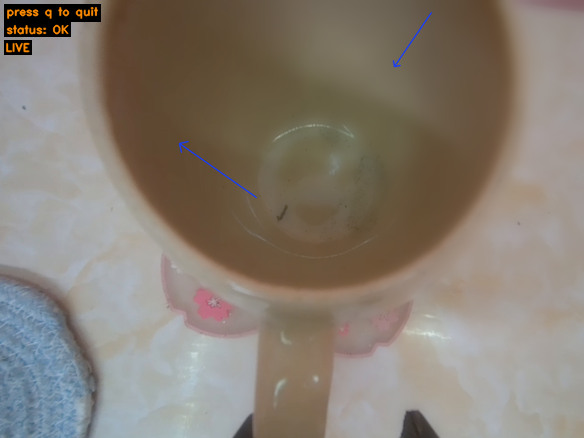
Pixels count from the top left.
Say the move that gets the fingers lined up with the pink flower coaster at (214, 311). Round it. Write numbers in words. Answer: left: five centimetres; up: zero centimetres
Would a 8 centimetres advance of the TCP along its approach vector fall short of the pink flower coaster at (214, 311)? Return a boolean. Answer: false
